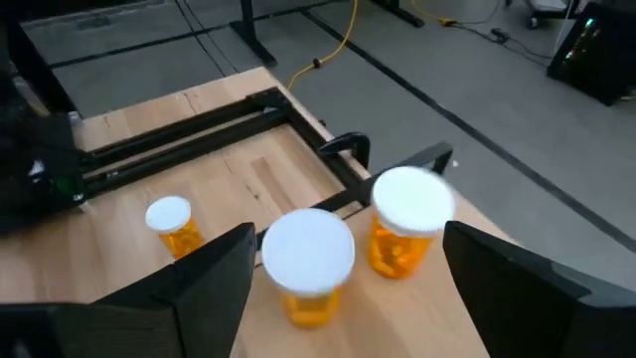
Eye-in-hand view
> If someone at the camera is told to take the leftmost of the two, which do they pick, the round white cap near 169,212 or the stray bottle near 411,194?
the round white cap
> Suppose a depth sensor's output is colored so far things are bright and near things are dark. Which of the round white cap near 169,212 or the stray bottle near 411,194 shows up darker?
the stray bottle
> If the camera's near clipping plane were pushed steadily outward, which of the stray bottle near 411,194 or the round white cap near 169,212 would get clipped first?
the stray bottle
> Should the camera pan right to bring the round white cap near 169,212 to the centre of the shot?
no
